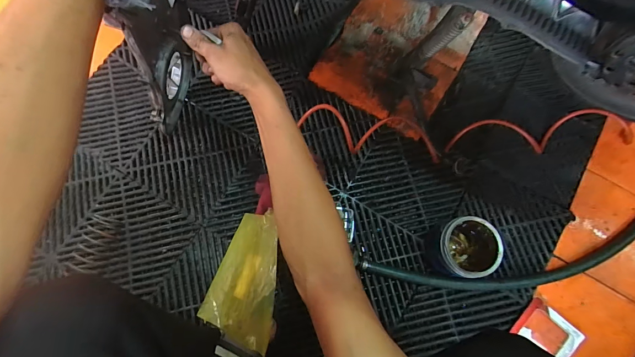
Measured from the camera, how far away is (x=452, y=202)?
0.677 metres

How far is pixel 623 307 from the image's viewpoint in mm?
595

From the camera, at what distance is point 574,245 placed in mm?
638

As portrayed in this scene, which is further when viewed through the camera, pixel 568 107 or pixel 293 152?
pixel 568 107

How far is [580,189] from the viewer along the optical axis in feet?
2.294

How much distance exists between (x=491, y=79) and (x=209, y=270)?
73.0 centimetres

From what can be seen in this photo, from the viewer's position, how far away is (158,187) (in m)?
0.622

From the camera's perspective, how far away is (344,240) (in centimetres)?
39.8

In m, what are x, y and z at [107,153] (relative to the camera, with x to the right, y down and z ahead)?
(-0.435, -0.052, 0.637)

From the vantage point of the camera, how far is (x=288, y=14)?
759 millimetres

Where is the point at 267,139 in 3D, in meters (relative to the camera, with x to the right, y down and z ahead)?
(-0.065, -0.050, 0.409)

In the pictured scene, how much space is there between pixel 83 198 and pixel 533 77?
3.186ft

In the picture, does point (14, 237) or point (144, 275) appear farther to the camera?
point (144, 275)

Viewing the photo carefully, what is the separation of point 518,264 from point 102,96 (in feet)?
2.998

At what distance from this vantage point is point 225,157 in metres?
0.658

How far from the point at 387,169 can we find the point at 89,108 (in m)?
0.653

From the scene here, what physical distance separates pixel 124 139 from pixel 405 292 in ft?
2.095

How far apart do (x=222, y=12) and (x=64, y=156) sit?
0.683 m

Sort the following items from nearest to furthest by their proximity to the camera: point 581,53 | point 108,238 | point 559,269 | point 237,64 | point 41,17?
point 41,17
point 237,64
point 581,53
point 108,238
point 559,269

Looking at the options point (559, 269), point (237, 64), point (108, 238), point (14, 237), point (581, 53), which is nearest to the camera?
point (14, 237)

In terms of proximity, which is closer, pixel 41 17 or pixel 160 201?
pixel 41 17

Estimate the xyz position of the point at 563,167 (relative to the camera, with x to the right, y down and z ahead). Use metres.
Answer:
(0.493, -0.023, 0.695)

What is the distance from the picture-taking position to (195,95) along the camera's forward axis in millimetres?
681
